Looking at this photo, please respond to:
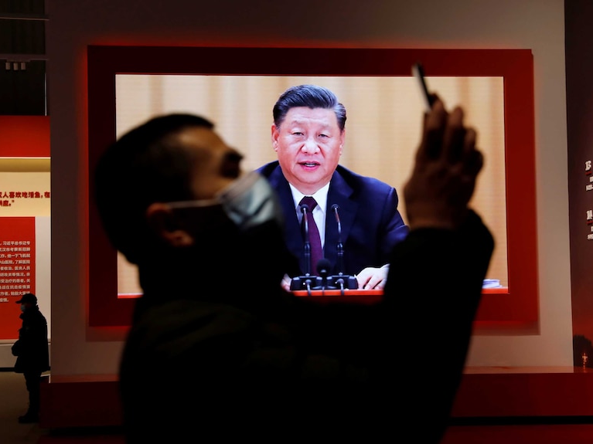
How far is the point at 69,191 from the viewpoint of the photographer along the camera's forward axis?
6660mm

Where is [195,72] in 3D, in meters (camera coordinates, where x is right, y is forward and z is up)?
(-0.83, 6.63, 1.23)

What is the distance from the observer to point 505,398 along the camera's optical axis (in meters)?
6.20

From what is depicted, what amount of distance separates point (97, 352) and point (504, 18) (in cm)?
447

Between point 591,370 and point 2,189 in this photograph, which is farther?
point 2,189

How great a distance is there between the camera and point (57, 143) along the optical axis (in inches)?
262

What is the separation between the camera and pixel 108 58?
663cm

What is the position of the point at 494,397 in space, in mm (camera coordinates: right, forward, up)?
(1529, 6201, -1356)

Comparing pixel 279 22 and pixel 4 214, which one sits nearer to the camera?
pixel 279 22

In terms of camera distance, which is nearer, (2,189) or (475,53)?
(475,53)

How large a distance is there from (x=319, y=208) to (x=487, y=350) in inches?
74.1

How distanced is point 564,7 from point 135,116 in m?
3.84

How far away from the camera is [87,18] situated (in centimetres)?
675

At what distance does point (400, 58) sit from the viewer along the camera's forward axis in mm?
6759

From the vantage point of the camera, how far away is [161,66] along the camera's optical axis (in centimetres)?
662

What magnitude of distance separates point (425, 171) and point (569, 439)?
5.36 meters

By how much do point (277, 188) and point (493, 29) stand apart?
7.67 ft

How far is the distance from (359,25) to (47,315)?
8922 mm

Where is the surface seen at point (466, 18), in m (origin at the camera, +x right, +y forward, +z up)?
(1.46, 6.91, 1.76)

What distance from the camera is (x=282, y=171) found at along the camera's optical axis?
6.64 meters

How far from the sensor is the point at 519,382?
20.3 feet
